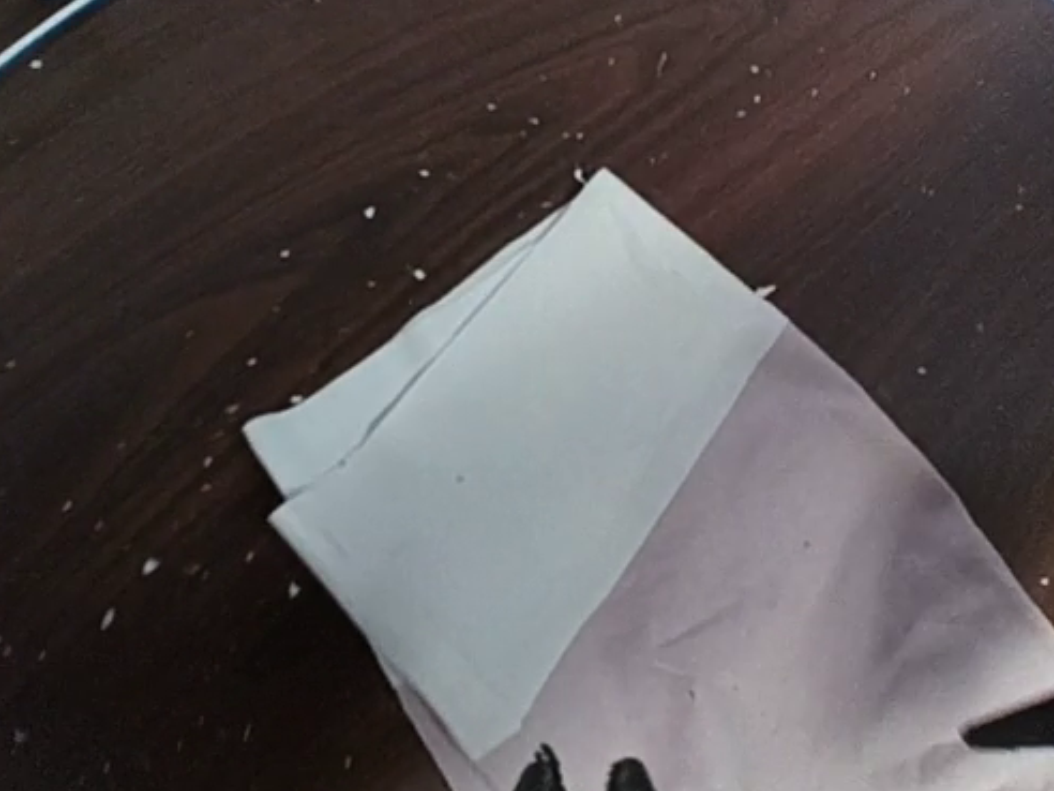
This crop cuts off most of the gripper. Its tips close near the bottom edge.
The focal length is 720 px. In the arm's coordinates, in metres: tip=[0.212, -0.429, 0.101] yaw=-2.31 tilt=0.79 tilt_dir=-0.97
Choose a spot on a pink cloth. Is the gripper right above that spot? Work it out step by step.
Pink cloth: pixel (795, 646)
Going straight down, the gripper lands at: (510, 728)
Error right in the image ≈ 0.082 m
Error up in the image ≈ 0.020 m
Image right, in the arm's axes = (cos(yaw), sin(yaw)) = (cos(-2.31), sin(-2.31)) = (-0.674, -0.739)
Image up, in the arm's axes = (-sin(yaw), cos(yaw)) = (0.739, -0.674)
Move = error right × image right + error up × image up = 0.082 × (-0.674, -0.739) + 0.020 × (0.739, -0.674) = (-0.040, -0.074) m
New position = tip + move = (0.212, -0.429) + (-0.040, -0.074) = (0.172, -0.503) m
Length of the move = √((-0.040)² + (-0.074)²) = 0.084 m
Lined up (within 0.02 m)? 0.084 ≥ 0.02, so no
